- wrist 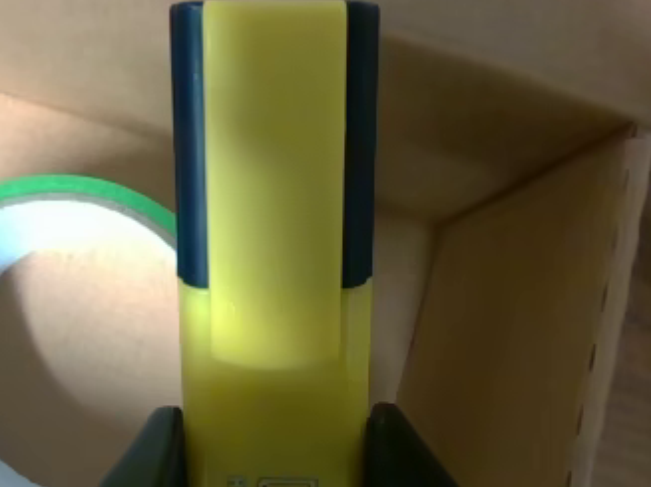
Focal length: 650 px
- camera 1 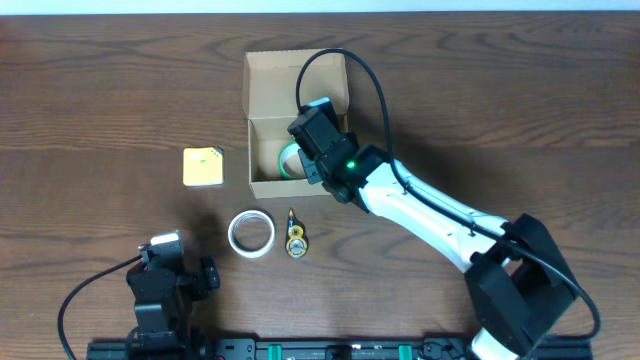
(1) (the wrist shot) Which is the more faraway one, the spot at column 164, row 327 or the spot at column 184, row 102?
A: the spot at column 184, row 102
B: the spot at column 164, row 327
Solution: B
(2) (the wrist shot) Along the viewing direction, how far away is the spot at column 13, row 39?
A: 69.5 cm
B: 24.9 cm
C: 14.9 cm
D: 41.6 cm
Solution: C
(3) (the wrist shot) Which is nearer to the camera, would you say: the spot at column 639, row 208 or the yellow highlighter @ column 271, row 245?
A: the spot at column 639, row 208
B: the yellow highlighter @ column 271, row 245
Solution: B
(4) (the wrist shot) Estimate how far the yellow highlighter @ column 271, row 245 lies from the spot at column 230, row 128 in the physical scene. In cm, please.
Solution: 1.5 cm.
